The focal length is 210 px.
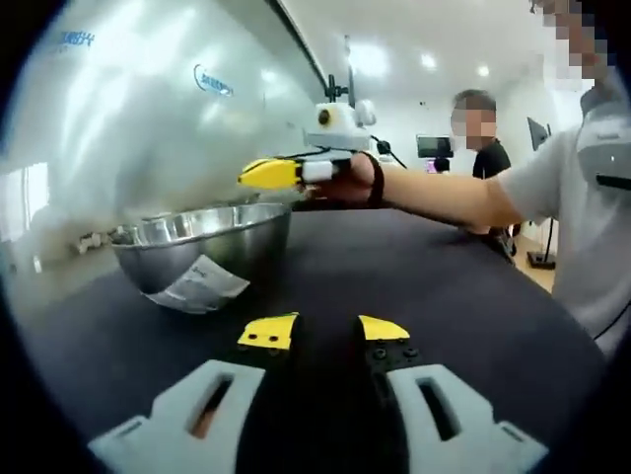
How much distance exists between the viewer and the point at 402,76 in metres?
2.470

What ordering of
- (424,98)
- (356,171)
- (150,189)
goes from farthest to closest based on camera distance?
(424,98), (150,189), (356,171)

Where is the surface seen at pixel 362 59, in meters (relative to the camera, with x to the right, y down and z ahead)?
(0.575, -2.361, 2.168)

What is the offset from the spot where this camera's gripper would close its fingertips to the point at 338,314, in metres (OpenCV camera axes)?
(0.019, 0.028, 0.056)

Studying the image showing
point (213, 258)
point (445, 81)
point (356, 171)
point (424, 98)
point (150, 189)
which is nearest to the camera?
point (213, 258)

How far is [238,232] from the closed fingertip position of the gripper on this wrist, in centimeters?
7.1

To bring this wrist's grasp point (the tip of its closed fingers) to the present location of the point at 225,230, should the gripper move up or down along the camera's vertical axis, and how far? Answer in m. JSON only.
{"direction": "up", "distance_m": 0.049}

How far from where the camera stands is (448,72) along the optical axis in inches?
79.84

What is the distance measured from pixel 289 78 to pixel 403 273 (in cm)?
166.8

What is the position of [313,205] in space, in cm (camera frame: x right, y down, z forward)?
(-5.3, -14.7, 134.1)

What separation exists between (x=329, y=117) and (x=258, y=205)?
155 mm

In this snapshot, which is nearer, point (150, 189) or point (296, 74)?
point (150, 189)

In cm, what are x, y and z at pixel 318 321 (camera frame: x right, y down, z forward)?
(-0.2, 8.2, 17.3)

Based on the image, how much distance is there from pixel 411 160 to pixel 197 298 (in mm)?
3978

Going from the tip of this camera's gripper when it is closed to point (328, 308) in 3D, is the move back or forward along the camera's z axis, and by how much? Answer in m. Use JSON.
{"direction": "forward", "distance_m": 0.067}

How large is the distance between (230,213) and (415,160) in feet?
12.674

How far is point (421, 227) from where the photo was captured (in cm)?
45.4

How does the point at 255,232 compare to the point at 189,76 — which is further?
the point at 189,76

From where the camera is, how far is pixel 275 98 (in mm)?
1128

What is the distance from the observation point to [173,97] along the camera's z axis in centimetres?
41.5

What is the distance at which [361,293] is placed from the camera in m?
0.212

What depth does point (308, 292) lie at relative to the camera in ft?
0.732

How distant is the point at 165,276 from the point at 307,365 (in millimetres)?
114

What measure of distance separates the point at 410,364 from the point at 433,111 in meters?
4.244

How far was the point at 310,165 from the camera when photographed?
0.710ft

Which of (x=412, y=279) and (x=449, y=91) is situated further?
(x=449, y=91)

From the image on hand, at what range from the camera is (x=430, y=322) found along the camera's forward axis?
149 millimetres
